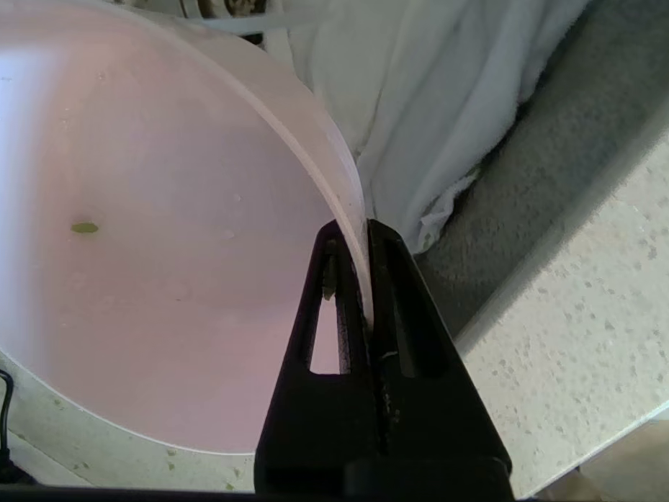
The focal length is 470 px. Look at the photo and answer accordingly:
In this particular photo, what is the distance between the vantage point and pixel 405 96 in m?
0.390

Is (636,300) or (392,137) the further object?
(392,137)

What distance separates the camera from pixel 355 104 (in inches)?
15.93

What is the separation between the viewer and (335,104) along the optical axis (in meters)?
0.407

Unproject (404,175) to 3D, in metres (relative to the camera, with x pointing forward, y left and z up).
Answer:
(0.427, -0.063, 0.069)

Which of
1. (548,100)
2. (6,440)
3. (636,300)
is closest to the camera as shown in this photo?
(636,300)

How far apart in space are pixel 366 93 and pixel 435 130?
6.6 cm

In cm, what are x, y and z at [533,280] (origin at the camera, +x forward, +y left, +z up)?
(22.9, -9.6, -1.4)

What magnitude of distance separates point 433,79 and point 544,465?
290mm

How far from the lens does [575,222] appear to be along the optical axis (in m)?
0.214

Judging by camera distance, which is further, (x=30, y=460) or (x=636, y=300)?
(x=30, y=460)

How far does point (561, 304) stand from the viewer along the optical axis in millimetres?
230

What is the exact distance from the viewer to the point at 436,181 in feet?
1.360

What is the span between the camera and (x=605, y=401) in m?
0.249

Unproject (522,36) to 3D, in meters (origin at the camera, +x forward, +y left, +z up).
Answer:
(0.342, -0.136, 0.156)

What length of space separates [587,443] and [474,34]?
11.39 inches

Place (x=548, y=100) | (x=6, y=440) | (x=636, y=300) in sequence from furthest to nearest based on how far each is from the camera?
1. (x=6, y=440)
2. (x=548, y=100)
3. (x=636, y=300)

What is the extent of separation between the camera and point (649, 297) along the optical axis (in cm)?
21.6

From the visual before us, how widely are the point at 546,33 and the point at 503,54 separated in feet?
0.103

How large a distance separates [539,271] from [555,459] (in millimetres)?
131

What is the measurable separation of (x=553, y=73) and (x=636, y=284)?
0.202 metres

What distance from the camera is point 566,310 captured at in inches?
9.09

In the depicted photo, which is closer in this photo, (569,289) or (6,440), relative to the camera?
(569,289)
